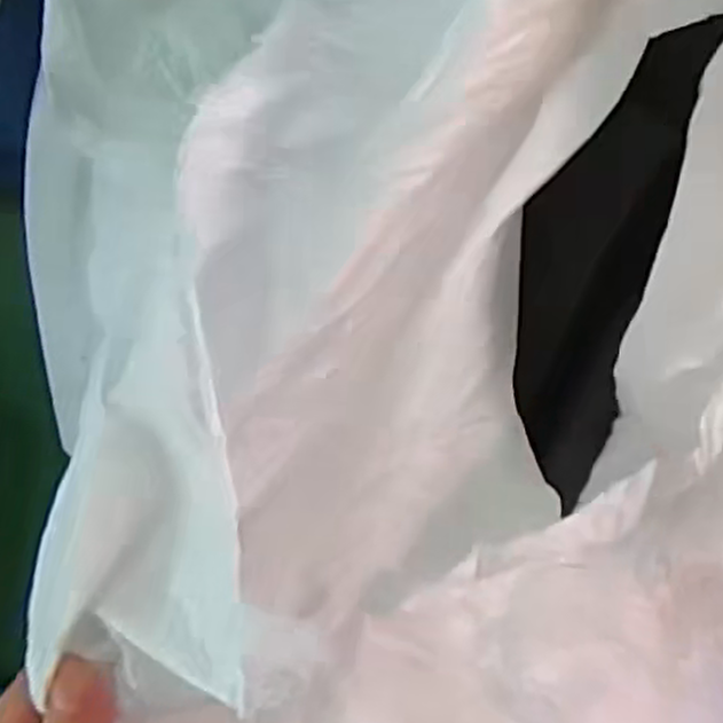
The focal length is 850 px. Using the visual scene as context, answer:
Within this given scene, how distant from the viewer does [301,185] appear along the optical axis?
0.995ft

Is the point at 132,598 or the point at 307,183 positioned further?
the point at 307,183

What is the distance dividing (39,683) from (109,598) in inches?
1.51

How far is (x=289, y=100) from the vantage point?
0.284 meters

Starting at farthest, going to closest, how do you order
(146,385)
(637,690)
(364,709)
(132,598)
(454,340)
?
(454,340) → (637,690) → (364,709) → (132,598) → (146,385)

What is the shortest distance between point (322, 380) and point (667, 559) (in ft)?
0.960

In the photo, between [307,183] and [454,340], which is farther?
[454,340]

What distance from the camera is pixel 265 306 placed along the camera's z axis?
30.2 centimetres

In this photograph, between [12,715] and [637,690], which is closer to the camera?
[12,715]

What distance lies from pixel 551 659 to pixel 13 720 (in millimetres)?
278

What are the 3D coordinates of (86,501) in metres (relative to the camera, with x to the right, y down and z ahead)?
(-0.077, 0.038, 0.250)

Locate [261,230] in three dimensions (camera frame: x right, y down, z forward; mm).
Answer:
(-34, -46, 292)

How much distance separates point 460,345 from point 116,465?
0.337 m

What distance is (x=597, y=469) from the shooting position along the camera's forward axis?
699mm

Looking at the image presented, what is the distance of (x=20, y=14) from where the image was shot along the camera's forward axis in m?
0.855

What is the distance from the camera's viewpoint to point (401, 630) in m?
0.428

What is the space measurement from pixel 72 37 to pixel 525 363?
1.461 ft

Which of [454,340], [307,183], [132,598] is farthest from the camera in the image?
[454,340]

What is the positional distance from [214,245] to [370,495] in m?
0.224

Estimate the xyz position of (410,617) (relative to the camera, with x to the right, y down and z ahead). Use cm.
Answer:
(2.6, 12.5, 43.4)

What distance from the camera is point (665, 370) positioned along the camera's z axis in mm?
540

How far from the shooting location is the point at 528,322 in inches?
28.06

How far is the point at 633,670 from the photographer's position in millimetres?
470
